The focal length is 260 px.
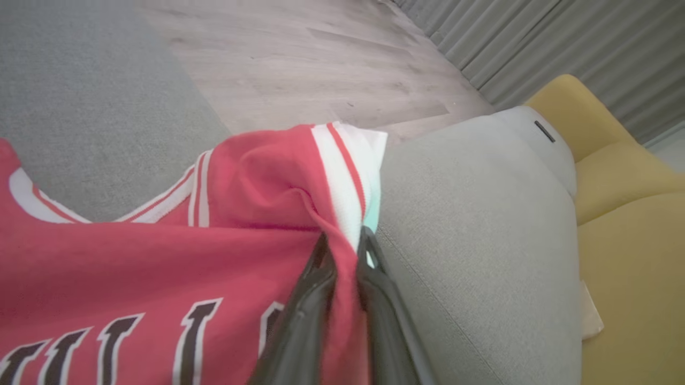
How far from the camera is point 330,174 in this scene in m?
0.096

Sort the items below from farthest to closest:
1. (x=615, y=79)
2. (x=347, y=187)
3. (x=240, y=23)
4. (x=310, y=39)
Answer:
(x=615, y=79) → (x=310, y=39) → (x=240, y=23) → (x=347, y=187)

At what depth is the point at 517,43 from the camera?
2.613 m

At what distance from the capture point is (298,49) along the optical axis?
4.109 ft

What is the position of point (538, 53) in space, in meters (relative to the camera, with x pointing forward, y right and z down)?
(2.550, 1.952, -1.611)

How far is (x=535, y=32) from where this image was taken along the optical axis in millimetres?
2496

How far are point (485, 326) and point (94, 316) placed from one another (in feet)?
1.387

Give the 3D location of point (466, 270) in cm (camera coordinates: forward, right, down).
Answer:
(40.0, 18.7, 8.6)

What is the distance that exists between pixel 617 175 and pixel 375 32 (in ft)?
6.058

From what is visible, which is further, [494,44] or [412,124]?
[494,44]

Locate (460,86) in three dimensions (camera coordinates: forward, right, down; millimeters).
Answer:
(2627, 1179, -1291)

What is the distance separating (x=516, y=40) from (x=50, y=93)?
355.9cm

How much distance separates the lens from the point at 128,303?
10.2 cm

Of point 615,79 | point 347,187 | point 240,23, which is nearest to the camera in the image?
point 347,187

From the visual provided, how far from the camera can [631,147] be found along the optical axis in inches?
58.16

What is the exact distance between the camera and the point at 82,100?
208 millimetres

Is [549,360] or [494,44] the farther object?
[494,44]

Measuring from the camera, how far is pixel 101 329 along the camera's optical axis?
0.312 feet

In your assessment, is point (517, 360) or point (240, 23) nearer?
point (517, 360)

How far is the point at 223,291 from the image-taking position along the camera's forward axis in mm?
101

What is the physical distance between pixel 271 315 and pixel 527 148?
121.2 centimetres

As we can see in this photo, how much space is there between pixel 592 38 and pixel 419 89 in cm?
190.7

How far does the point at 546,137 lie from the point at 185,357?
1808 millimetres
